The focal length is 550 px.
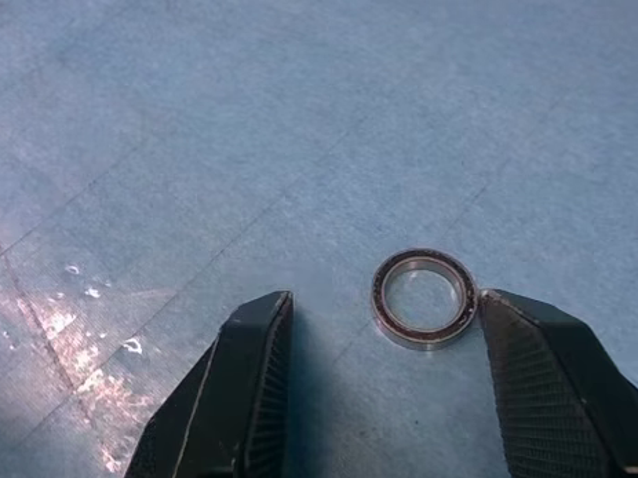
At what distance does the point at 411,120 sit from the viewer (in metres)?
0.14

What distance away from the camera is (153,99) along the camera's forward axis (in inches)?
6.02

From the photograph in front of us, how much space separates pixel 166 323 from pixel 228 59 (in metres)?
0.08

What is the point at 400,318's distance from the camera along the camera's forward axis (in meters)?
0.11

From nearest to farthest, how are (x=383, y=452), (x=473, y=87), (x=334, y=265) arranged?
(x=383, y=452) < (x=334, y=265) < (x=473, y=87)

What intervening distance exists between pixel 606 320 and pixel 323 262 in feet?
0.20

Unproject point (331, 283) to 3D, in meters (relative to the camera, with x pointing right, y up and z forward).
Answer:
(0.003, -0.009, 0.117)

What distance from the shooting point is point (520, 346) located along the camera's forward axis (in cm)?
8.5

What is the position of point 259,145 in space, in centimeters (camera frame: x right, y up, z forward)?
(-1.5, 2.4, 14.0)

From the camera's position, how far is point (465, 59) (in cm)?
15.5

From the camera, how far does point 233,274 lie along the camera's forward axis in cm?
11.9

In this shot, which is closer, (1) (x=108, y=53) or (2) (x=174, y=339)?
(2) (x=174, y=339)

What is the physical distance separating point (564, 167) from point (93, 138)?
12.2cm

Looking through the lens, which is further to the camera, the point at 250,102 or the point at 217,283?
the point at 250,102

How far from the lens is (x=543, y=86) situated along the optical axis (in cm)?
14.8

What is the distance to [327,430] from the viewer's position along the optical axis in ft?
0.33

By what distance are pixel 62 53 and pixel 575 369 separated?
16.5 cm

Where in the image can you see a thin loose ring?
(425, 299)
